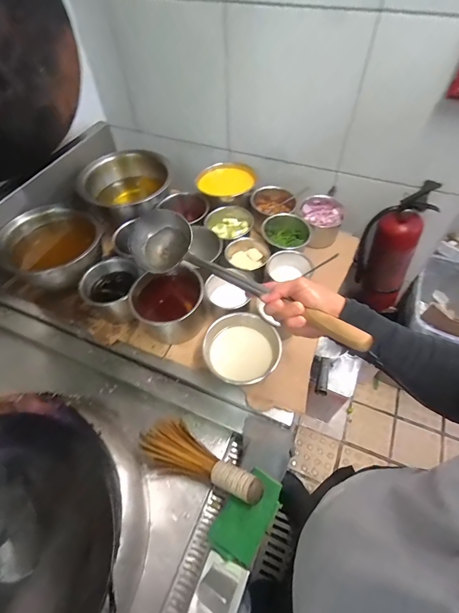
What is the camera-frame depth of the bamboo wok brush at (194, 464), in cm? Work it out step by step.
Opposite edges: (150, 428), (253, 505)
Actual size across the view ~ 27.2 cm
Size in pixels = sqrt((253 - 150)**2 + (505 - 428)**2) = 129 px
Focal length ~ 310 px
Depth = focal length * actual size / size in pixels = 310 * 27.2 / 129 = 65.4 cm
